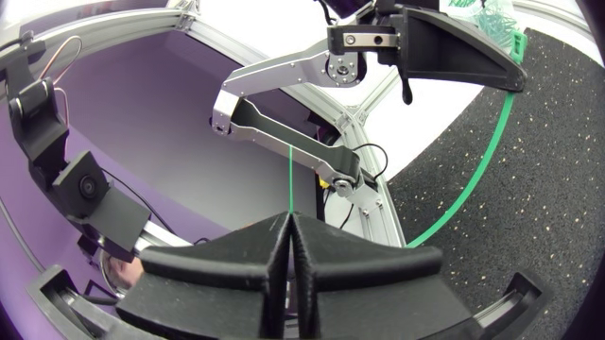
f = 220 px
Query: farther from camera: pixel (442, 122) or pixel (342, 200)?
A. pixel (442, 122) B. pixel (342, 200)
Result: B.
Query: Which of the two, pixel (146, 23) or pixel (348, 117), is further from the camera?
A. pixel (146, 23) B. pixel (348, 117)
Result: B.
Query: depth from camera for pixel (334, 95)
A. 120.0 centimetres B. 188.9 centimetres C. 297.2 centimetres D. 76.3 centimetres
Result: D.
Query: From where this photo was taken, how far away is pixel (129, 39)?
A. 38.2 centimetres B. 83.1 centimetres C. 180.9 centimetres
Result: A.
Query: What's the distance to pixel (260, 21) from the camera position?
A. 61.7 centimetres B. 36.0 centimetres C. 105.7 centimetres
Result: A.
